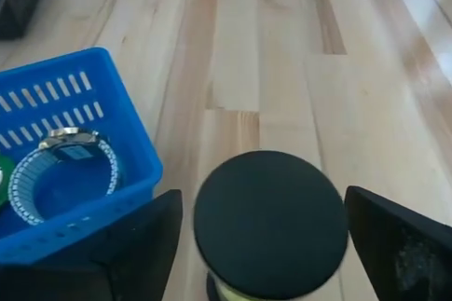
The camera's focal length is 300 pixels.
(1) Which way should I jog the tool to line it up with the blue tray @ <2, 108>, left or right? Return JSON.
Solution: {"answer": "left"}
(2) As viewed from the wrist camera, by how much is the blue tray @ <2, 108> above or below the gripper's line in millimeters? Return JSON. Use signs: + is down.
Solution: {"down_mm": -15}
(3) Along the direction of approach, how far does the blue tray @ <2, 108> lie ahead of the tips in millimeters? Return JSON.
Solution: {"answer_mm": 85}
